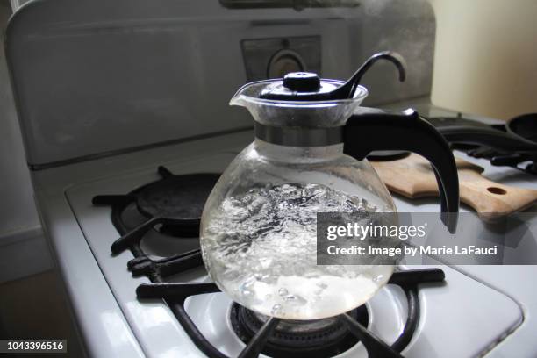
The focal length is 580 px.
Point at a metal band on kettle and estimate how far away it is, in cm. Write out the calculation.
Position in the image: (299, 135)
Opposite edges: (255, 133), (342, 138)
Span in pixels = √((342 - 255)² + (138 - 133)²) = 87 px
Real span ≈ 6.6 cm
Depth = focal length · real span / span in pixels = 580 · 6.6 / 87 = 44.0 cm
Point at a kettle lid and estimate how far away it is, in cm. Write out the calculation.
Position in the image: (325, 88)
Opposite edges: (259, 96), (404, 65)
Span in pixels = √((404 - 259)² + (96 - 65)²) = 148 px
Real span ≈ 11.1 cm
Depth = focal length · real span / span in pixels = 580 · 11.1 / 148 = 43.5 cm
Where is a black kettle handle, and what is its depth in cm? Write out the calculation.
Position in the image: (409, 140)
Opposite edges: (354, 114), (458, 186)
Span in pixels = √((458 - 354)² + (186 - 114)²) = 126 px
Real span ≈ 9.9 cm
Depth = focal length · real span / span in pixels = 580 · 9.9 / 126 = 45.6 cm
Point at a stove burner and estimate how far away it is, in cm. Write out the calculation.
Position in the image: (165, 205)
Opposite edges: (111, 246), (219, 175)
Span in pixels = √((219 - 111)² + (246 - 175)²) = 129 px
Real span ≈ 14.6 cm
Depth = focal length · real span / span in pixels = 580 · 14.6 / 129 = 65.6 cm
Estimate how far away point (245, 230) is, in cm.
49.1
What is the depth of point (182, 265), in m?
0.54
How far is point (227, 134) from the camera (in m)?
0.91
